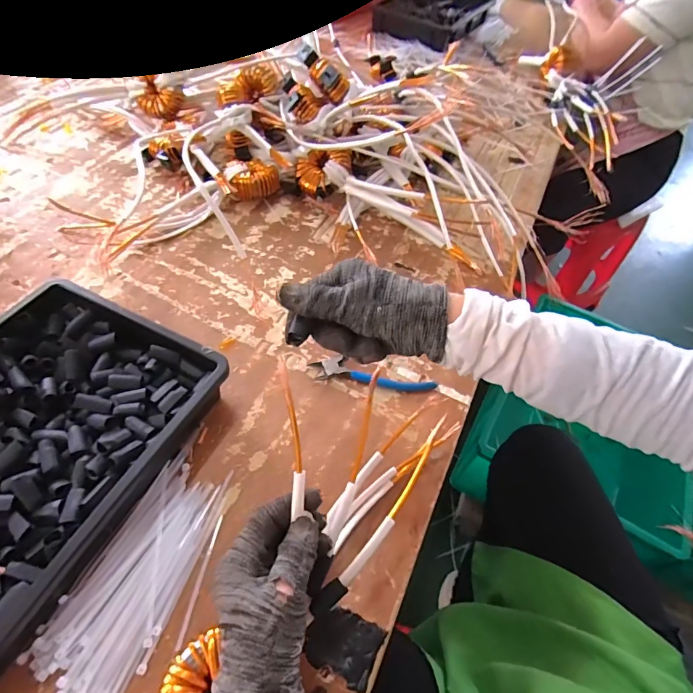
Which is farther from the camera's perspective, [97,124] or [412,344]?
[97,124]

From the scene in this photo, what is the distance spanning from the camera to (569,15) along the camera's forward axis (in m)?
1.150

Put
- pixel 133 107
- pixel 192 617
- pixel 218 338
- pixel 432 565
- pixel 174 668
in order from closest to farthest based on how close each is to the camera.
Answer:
pixel 174 668, pixel 192 617, pixel 218 338, pixel 133 107, pixel 432 565

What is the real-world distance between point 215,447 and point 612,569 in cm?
56.0

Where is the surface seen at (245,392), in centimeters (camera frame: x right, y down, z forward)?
(-11.9, 5.4, 49.9)

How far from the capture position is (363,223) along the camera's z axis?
2.320 feet

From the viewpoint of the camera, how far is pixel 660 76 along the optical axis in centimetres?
106.6

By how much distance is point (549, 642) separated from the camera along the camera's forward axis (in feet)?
1.603

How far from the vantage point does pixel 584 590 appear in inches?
20.43

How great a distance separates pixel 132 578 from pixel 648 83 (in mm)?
1455

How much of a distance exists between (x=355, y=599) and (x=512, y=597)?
1.048 ft

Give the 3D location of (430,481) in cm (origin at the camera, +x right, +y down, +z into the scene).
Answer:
(8.9, 14.3, 45.7)

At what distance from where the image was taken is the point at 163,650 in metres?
0.347

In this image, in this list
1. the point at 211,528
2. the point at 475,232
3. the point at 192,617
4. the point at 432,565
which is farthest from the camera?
the point at 432,565

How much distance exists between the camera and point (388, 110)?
80.2cm

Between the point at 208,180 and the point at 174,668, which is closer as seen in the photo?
the point at 174,668

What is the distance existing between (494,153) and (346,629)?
86.6cm

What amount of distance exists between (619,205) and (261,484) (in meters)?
1.379

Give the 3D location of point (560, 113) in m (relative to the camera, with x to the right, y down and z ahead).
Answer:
(0.474, -0.518, 0.970)

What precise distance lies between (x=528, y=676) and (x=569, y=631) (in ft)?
0.259

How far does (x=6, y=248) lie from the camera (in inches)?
23.36

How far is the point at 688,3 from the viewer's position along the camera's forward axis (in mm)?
975

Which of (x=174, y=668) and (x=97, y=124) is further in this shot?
(x=97, y=124)
